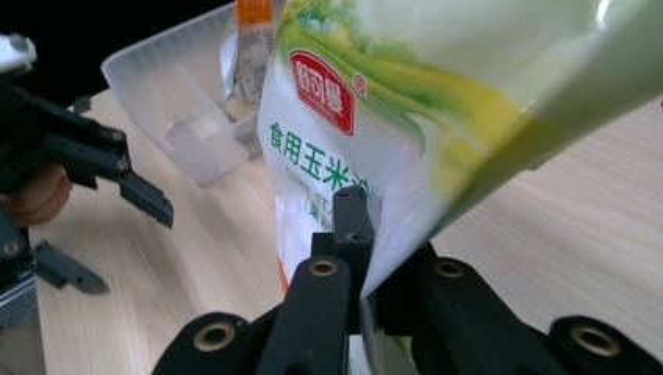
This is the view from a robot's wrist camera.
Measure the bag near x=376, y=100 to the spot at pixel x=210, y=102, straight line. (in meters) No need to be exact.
0.35
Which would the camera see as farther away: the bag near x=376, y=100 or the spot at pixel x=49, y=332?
spot at pixel x=49, y=332
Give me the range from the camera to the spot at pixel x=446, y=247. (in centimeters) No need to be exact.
24
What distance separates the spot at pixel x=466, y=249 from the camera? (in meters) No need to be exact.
0.24
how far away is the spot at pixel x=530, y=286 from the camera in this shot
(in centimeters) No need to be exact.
21
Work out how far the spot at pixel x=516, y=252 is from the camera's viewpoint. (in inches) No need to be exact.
9
